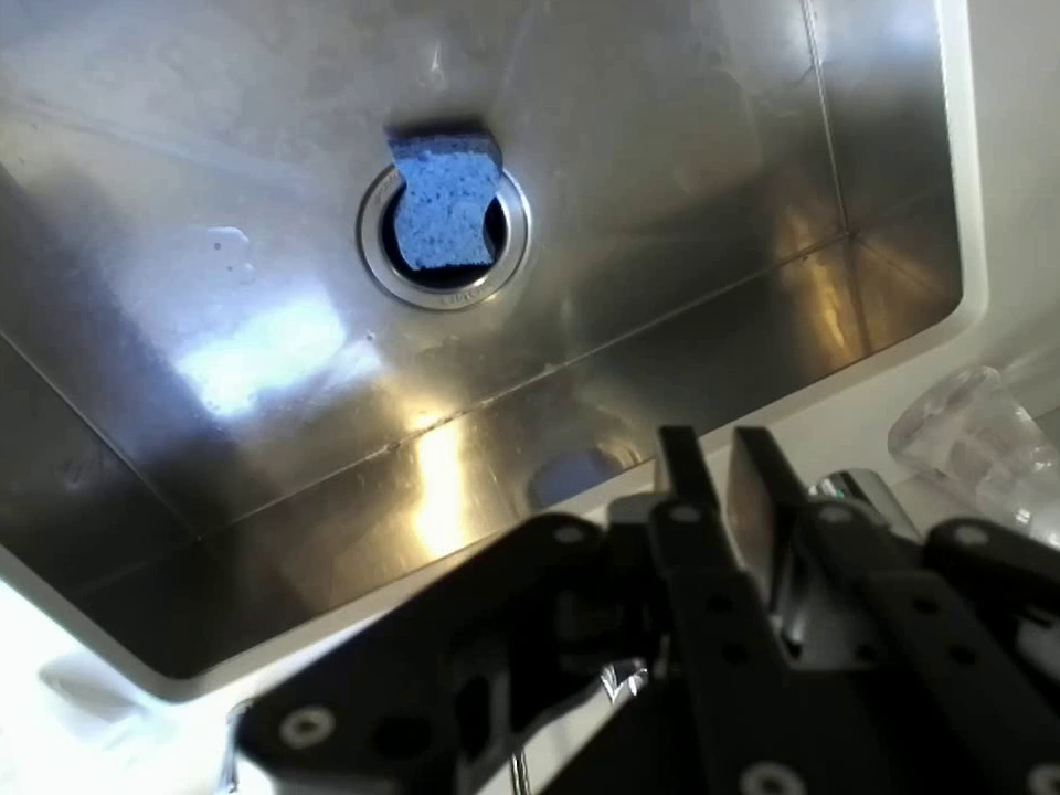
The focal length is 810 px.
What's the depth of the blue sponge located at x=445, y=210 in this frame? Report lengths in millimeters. about 550 millimeters
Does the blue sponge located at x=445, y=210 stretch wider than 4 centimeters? yes
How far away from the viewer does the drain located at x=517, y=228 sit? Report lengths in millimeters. about 575 millimeters
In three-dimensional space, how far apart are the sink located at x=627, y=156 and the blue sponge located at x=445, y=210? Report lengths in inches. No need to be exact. about 5 inches
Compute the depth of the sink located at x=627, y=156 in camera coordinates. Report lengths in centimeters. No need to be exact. about 56 centimeters
